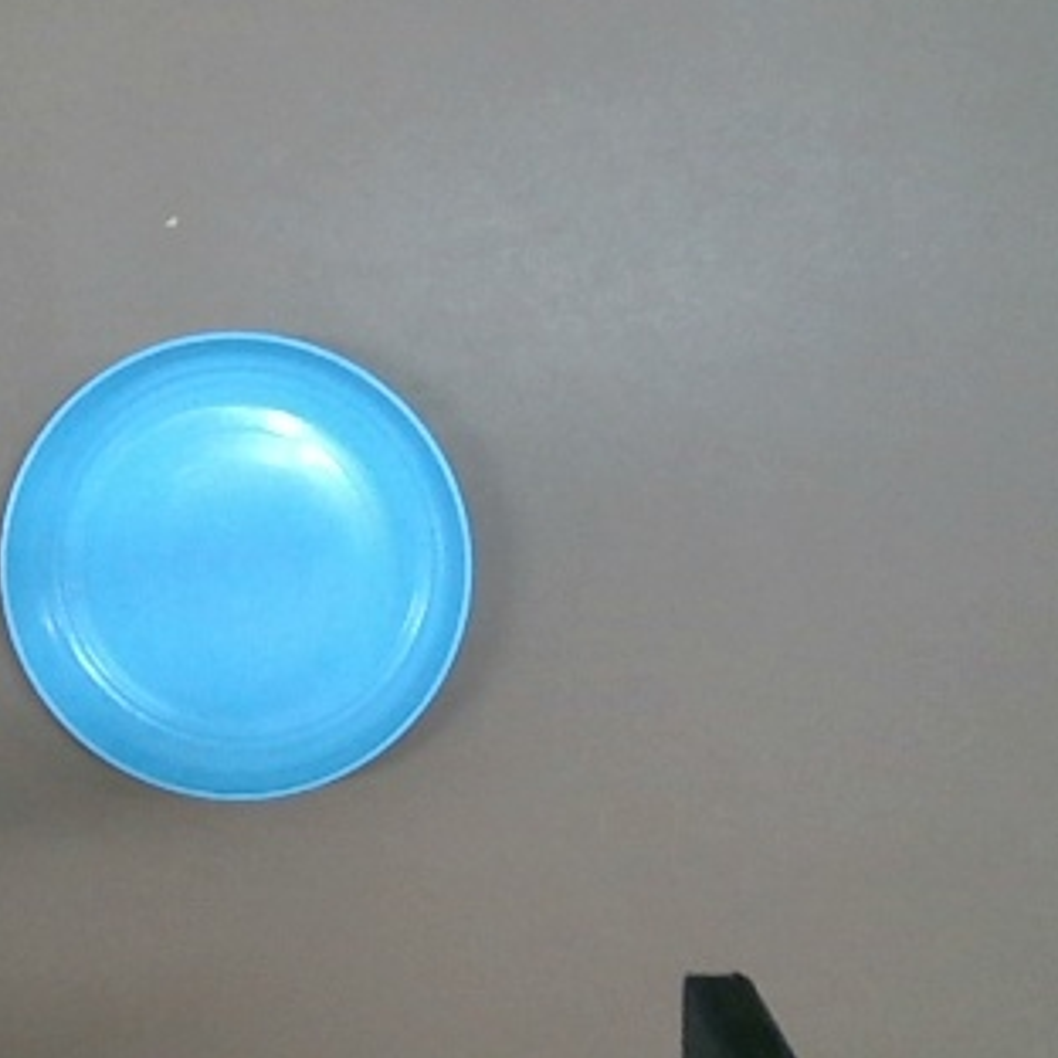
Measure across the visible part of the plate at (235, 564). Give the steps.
Actual span ≈ 19.7 cm
Edge pixels: (235, 334), (235, 798)
Apparent span = 798 − 334 = 464 px
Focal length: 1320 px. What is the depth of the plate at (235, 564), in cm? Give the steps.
Distance from the camera = focal length × actual span / apparent span = 1320 × 19.7 / 464 = 56.0 cm
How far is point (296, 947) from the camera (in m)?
0.59
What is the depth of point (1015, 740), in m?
0.58
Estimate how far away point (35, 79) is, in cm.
54.9
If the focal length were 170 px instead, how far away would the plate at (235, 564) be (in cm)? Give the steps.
Distance from the camera = focal length × actual span / apparent span = 170 × 19.7 / 464 = 7.2 cm
